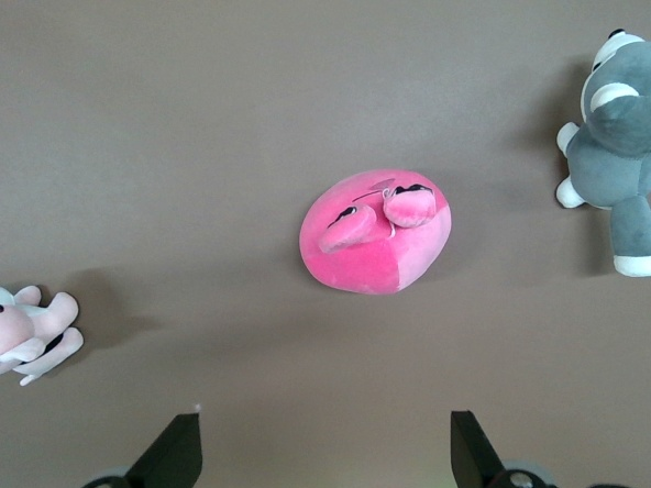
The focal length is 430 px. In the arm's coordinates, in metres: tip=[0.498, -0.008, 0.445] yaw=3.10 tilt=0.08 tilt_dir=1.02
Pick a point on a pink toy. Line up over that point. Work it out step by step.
Pink toy: pixel (377, 233)
Where the gripper would land: (353, 266)
Error right in the image ≈ 0.026 m
Error up in the image ≈ 0.039 m
Image right, in the arm's axes = (cos(yaw), sin(yaw)) = (cos(3.10), sin(3.10)) = (-0.999, 0.042)
Image up, in the arm's axes = (-sin(yaw), cos(yaw)) = (-0.042, -0.999)
Move = error right × image right + error up × image up = 0.026 × (-0.999, 0.042) + 0.039 × (-0.042, -0.999) = (-0.028, -0.038) m
Goal = tip + move = (0.498, -0.008) + (-0.028, -0.038) = (0.470, -0.046) m
Distance to move = √((-0.028)² + (-0.038)²) = 0.047 m
Already lined up (within 0.02 m)? 0.047 ≥ 0.02, so no
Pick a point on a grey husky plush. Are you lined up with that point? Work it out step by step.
Grey husky plush: pixel (629, 122)
Where the gripper would land: (353, 266)
Error right in the image ≈ 0.282 m
Error up in the image ≈ 0.149 m
Image right, in the arm's axes = (cos(yaw), sin(yaw)) = (cos(3.10), sin(3.10)) = (-0.999, 0.042)
Image up, in the arm's axes = (-sin(yaw), cos(yaw)) = (-0.042, -0.999)
Move = error right × image right + error up × image up = 0.282 × (-0.999, 0.042) + 0.149 × (-0.042, -0.999) = (-0.288, -0.137) m
Goal = tip + move = (0.498, -0.008) + (-0.288, -0.137) = (0.210, -0.145) m
Distance to move = √((-0.288)² + (-0.137)²) = 0.319 m
Lined up (within 0.02 m)? 0.319 ≥ 0.02, so no
